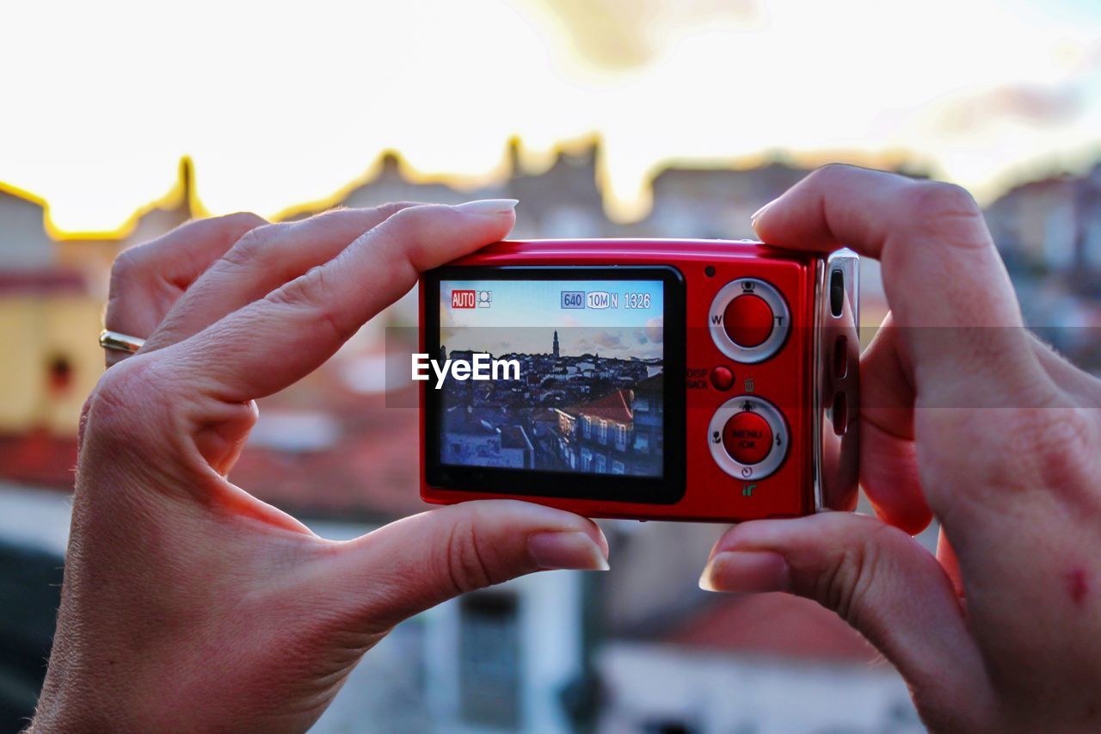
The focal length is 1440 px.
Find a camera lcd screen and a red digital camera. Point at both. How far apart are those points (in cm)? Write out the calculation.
Camera lcd screen: pixel (557, 381), depth ≈ 30.7 cm
Red digital camera: pixel (641, 378), depth ≈ 30.3 cm
Gap in the image plane ≈ 1.8 cm
Depth gap = 30.7 − 30.3 = 0.4 cm
Straight-line distance = √(gap in the image plane² + depth gap²) = √(1.8² + 0.4²) = 1.8 cm
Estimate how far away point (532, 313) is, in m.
0.309
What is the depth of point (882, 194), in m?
0.282
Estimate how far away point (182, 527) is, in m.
0.297
